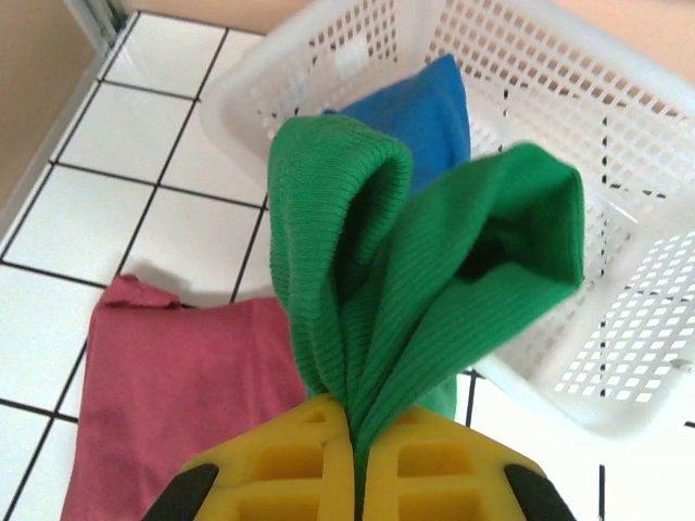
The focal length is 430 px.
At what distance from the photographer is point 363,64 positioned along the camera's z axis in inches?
15.69

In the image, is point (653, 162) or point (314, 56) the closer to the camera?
point (314, 56)

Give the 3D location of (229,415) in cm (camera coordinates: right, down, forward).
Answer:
(-8.1, 10.6, 29.8)

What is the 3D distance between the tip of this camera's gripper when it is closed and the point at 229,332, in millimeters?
239

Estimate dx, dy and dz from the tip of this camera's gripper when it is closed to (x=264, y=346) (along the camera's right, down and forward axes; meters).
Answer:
(-0.059, 0.026, 0.214)

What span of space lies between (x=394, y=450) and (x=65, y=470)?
32.8cm

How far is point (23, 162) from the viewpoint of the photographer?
38.8 centimetres

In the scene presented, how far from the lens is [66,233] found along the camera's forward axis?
364 millimetres

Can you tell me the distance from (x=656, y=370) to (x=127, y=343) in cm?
35.3

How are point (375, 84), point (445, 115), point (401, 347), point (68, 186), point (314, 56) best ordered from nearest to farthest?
1. point (401, 347)
2. point (445, 115)
3. point (314, 56)
4. point (68, 186)
5. point (375, 84)

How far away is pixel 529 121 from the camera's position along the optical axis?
41.9cm

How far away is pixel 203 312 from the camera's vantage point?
33.1 centimetres

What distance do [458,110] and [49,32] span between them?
15.91 inches

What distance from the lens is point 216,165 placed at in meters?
0.393

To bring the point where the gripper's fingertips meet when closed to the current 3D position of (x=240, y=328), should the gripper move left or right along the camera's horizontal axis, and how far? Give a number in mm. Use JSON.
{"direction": "left", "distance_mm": 79}

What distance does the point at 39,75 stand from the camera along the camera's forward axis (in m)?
0.405

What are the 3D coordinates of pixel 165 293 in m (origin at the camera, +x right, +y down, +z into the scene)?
(-0.142, 0.024, 0.338)

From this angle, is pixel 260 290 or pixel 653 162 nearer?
pixel 260 290

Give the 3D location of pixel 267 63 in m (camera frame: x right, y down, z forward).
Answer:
(-0.056, -0.144, 0.309)

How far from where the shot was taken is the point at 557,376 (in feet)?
1.068

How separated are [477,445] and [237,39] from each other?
48.4 centimetres

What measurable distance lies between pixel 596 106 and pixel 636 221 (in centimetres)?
12.8

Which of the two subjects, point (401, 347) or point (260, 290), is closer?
point (401, 347)

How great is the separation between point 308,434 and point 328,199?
0.134 feet

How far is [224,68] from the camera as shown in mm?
435

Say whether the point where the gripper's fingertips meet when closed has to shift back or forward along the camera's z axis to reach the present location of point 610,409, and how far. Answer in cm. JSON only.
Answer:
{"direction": "forward", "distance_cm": 15.4}

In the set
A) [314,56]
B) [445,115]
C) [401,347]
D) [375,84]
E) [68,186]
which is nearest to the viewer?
[401,347]
